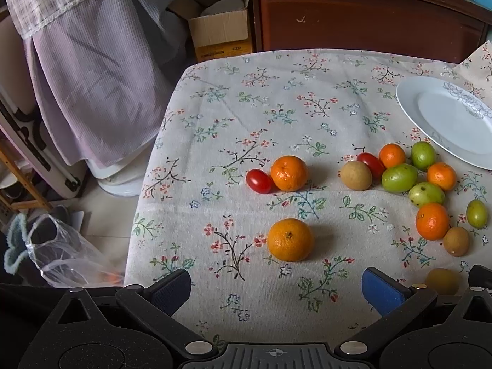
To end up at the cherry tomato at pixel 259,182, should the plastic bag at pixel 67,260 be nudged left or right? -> Right
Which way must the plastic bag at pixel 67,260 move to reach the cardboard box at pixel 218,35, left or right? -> Right
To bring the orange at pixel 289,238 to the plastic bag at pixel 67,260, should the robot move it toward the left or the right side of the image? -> Left
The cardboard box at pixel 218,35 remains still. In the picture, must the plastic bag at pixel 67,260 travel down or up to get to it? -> Up
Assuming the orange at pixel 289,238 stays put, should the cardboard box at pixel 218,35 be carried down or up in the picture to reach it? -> Down
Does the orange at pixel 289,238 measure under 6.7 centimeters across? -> Yep
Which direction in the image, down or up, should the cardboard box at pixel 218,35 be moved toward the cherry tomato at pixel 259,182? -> Down
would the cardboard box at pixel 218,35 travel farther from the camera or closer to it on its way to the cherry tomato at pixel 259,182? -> Closer
